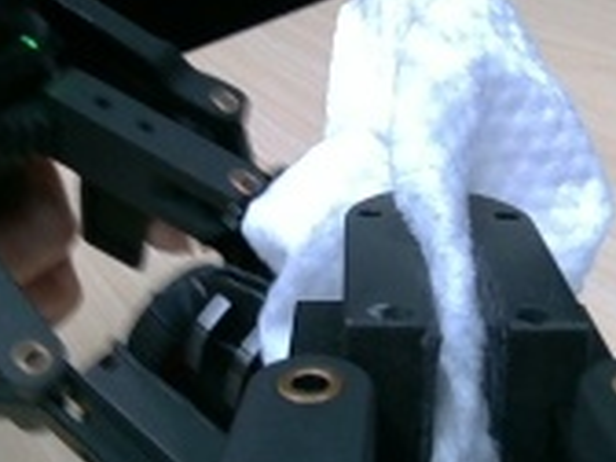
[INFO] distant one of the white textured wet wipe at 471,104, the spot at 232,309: the spot at 232,309
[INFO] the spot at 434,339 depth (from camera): 7.8 centimetres
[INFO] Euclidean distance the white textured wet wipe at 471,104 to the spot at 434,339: 3.9 centimetres
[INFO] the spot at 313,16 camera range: 55.4 centimetres
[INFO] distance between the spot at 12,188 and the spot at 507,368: 14.0 centimetres
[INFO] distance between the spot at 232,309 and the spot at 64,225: 7.6 centimetres
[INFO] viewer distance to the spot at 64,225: 19.4 centimetres
